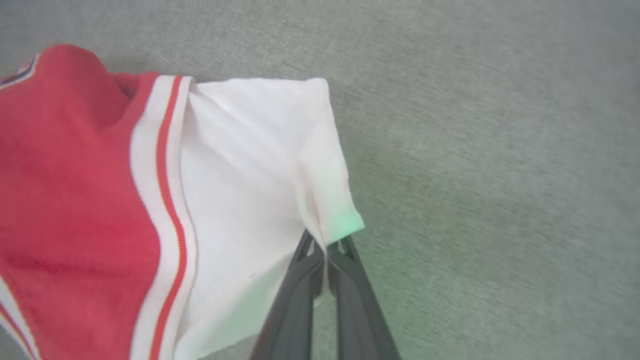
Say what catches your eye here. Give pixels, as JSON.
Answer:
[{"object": "white sleeve", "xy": [249, 165]}]

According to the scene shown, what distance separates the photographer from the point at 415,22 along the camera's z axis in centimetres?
17.0

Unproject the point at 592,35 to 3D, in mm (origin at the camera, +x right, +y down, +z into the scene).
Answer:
(198, -104, 168)

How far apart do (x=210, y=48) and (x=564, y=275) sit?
10.62 inches

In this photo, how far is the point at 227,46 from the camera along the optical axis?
0.171m

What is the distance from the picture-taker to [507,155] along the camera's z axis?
154 millimetres

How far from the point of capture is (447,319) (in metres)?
0.142

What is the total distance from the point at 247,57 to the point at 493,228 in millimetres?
192

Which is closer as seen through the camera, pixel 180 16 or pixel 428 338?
pixel 428 338

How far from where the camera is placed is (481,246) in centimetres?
14.7

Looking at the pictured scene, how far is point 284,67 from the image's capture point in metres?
0.167

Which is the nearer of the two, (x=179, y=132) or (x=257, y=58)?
(x=179, y=132)

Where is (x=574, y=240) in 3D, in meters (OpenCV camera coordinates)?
(0.156, 0.038, 0.146)

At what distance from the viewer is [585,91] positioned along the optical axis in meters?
0.161

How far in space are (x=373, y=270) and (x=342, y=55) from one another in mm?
140

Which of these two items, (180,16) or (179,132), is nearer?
(179,132)

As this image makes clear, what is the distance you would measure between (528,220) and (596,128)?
81 mm

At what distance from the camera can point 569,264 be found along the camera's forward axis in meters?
0.144
